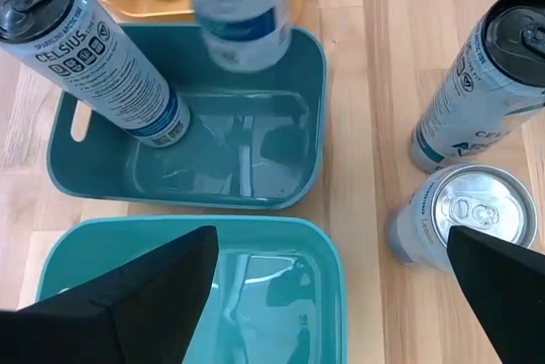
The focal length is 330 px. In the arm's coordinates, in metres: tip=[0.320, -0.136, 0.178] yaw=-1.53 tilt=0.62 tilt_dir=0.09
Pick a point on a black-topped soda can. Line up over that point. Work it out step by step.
Black-topped soda can: at (530, 51)
Where the gripper would land: (331, 258)
Offset right in the picture ≈ 0.097 m
Offset up in the picture ≈ 0.093 m
Picture right, in the arm's axes = (cos(yaw), sin(yaw)) = (cos(-1.53), sin(-1.53)) = (0.041, -0.999)
Picture up, in the arm's axes = (-sin(yaw), cos(yaw)) = (0.999, 0.041)
Move = offset right * picture right + offset up * picture up = 0.097 * (0.041, -0.999) + 0.093 * (0.999, 0.041) = (0.097, -0.093) m
Target = tip + move = (0.320, -0.136) + (0.097, -0.093) = (0.417, -0.229) m
Length of the move = sqrt(0.097^2 + (-0.093)^2) = 0.134 m
Lined up already (within 0.02 m)? 0.134 >= 0.02, so no
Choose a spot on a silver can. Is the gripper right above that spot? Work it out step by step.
Silver can: at (471, 196)
Where the gripper would land: (331, 258)
Offset right in the picture ≈ 0.074 m
Offset up in the picture ≈ 0.029 m
Picture right, in the arm's axes = (cos(yaw), sin(yaw)) = (cos(-1.53), sin(-1.53)) = (0.041, -0.999)
Picture up, in the arm's axes = (-sin(yaw), cos(yaw)) = (0.999, 0.041)
Move = offset right * picture right + offset up * picture up = 0.074 * (0.041, -0.999) + 0.029 * (0.999, 0.041) = (0.032, -0.073) m
Target = tip + move = (0.320, -0.136) + (0.032, -0.073) = (0.352, -0.209) m
Length of the move = sqrt(0.032^2 + (-0.073)^2) = 0.080 m
Lined up (within 0.02 m)? 0.080 >= 0.02, so no
